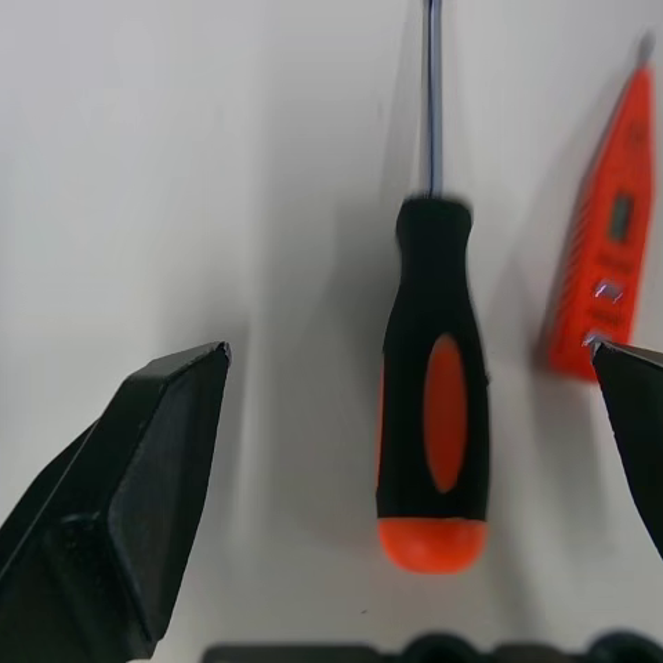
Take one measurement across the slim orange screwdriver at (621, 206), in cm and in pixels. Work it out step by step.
True size ≈ 1.7 cm
Endpoints: (581, 198), (650, 213)
Size in pixels = √((650 - 581)² + (213 - 198)²) = 71 px
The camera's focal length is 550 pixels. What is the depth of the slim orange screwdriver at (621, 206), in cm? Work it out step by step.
Depth = focal length · true size / size in pixels = 550 · 1.7 / 71 = 13.2 cm
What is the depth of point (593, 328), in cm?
12.4
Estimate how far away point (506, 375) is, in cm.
12.5
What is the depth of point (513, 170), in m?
0.142
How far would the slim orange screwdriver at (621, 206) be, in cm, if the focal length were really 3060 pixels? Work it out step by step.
Depth = focal length · true size / size in pixels = 3060 · 1.7 / 71 = 73.3 cm
